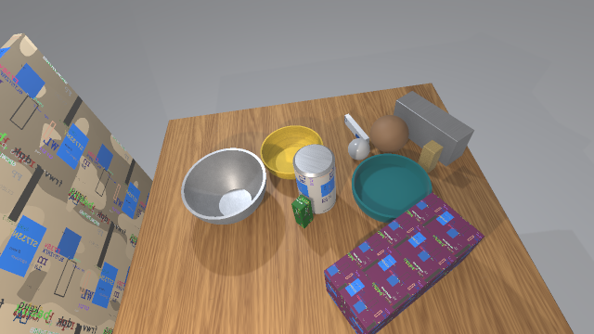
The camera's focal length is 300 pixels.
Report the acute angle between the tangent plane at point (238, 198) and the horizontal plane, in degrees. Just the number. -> 0
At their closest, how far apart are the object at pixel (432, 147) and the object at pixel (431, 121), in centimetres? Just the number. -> 2
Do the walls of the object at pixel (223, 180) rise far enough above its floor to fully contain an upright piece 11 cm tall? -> No
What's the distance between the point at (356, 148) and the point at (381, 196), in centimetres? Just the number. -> 10
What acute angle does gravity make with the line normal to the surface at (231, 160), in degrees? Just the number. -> 72
